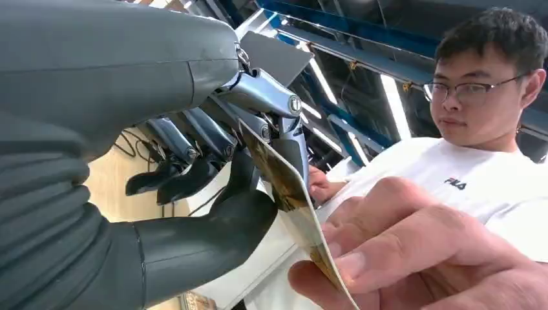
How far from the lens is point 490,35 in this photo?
445 mm

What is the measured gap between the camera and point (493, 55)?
449 mm

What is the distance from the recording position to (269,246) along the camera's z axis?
21.25 inches

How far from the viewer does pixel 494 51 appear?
1.466ft

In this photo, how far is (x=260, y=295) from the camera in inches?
23.37

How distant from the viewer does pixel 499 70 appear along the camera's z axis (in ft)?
1.485

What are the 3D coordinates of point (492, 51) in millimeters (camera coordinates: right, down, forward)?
(353, -169, 448)

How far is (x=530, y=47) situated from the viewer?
1.427ft

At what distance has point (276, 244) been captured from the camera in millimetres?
542

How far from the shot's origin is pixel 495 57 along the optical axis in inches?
17.64
